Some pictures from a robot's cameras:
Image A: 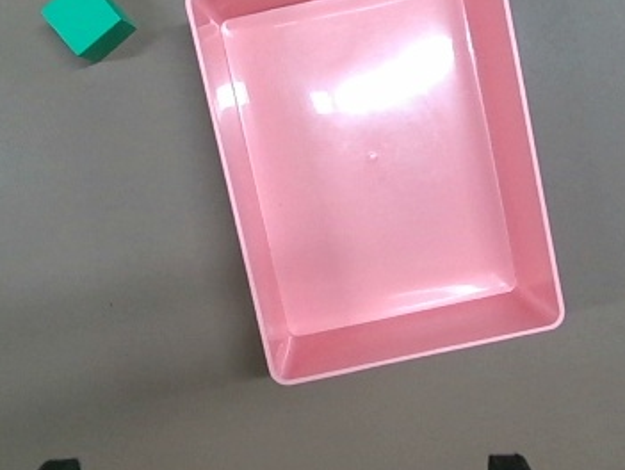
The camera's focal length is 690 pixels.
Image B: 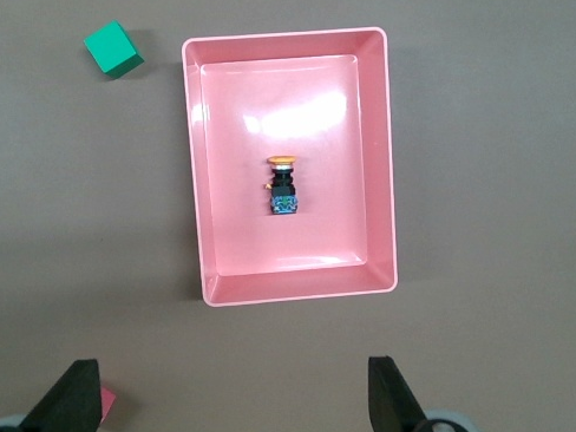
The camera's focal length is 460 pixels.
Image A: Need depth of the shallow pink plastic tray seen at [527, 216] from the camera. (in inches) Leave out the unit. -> 22.4
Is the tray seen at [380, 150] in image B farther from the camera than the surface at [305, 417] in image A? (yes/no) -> No
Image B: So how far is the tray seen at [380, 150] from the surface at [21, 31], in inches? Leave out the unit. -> 19.8
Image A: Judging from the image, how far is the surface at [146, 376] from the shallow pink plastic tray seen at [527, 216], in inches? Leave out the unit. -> 15.0
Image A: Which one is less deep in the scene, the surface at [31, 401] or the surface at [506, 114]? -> surface at [506, 114]
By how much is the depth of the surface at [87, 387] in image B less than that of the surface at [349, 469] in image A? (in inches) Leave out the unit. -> 20.9
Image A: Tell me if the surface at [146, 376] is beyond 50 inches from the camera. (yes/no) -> No
